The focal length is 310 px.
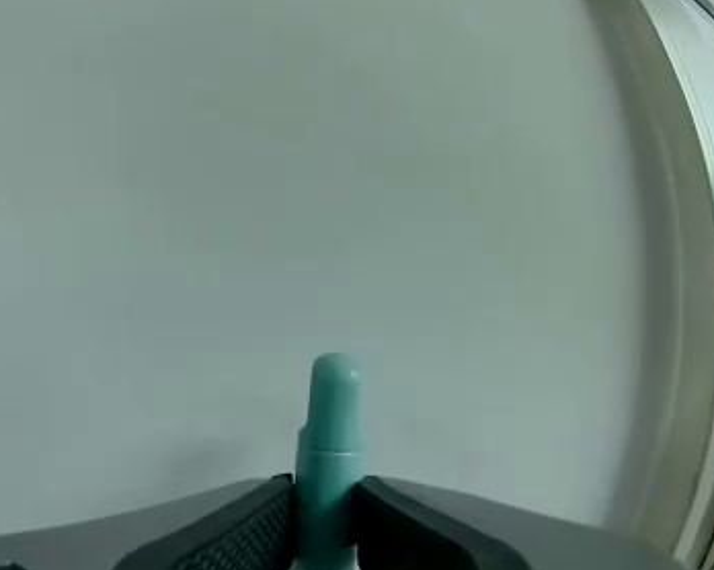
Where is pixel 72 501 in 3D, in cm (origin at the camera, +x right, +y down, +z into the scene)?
(-14.3, 10.8, 9.6)

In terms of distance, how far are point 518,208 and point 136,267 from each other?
200 millimetres

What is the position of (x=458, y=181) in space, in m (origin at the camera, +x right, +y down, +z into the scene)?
(0.054, -0.055, 0.161)

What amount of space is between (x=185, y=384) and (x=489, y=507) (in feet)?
0.412

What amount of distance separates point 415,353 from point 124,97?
217 mm

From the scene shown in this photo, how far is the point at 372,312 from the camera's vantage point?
141 millimetres

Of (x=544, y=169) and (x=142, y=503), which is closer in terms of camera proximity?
(x=142, y=503)

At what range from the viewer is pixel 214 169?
0.463 feet

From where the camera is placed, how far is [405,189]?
0.508 feet

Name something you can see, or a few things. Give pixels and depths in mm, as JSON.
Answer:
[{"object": "teal-capped silver metal mop handle", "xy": [329, 421], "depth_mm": 93}]

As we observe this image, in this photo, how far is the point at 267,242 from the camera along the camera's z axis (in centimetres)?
13.9

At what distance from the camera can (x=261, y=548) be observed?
69 millimetres

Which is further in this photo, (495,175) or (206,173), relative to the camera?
(495,175)

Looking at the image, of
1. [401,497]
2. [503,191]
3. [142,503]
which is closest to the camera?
[401,497]

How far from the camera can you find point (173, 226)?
13.3 centimetres

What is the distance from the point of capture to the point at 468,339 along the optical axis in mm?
147

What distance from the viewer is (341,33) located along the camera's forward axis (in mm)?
168

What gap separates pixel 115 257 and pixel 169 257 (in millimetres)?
30
